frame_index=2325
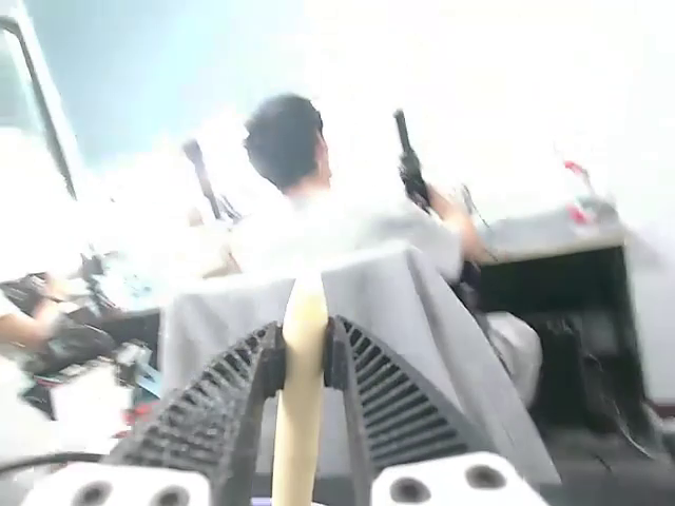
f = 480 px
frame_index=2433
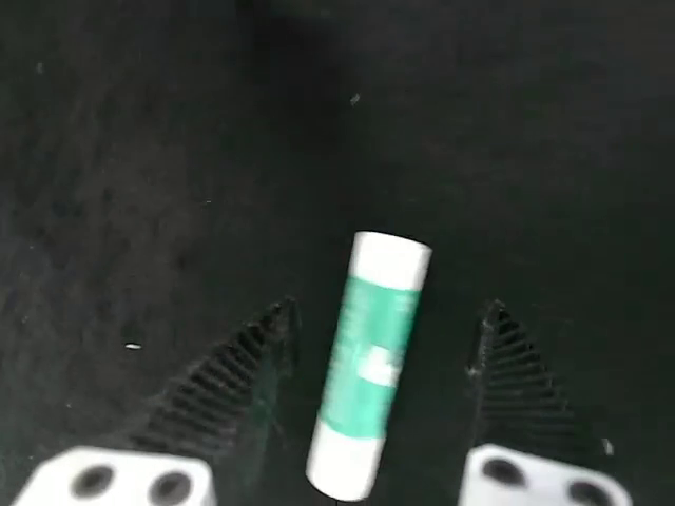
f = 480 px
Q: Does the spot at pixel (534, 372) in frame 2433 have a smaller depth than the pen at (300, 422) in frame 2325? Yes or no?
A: yes
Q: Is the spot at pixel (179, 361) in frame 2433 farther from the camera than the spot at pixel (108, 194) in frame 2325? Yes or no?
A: no
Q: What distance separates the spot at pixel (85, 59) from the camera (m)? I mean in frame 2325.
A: approximately 2.63 m
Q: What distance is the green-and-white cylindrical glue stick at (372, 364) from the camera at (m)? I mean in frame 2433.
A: approximately 0.14 m
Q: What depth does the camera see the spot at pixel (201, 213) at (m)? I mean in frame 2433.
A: approximately 0.16 m
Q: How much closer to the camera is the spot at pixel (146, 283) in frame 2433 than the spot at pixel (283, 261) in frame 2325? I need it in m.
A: 0.66 m
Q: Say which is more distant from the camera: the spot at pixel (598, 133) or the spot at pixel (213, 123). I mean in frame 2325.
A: the spot at pixel (213, 123)
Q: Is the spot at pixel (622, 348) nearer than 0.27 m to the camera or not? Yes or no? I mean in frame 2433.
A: yes
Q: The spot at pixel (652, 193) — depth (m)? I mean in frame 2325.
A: approximately 1.49 m
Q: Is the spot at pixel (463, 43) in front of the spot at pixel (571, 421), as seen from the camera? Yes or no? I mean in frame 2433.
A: no
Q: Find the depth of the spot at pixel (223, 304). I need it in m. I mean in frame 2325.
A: approximately 0.69 m
